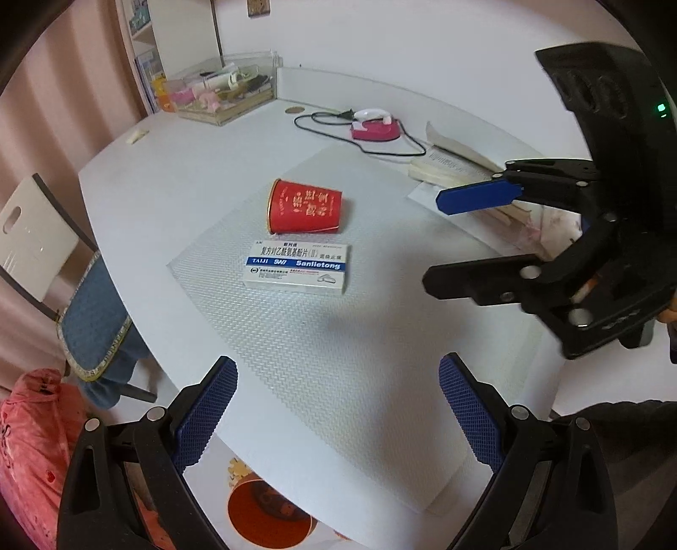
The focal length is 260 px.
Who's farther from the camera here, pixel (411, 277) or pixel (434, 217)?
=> Pixel (434, 217)
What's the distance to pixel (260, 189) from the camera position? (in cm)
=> 36.3 cm
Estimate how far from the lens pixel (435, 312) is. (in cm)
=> 26.7 cm
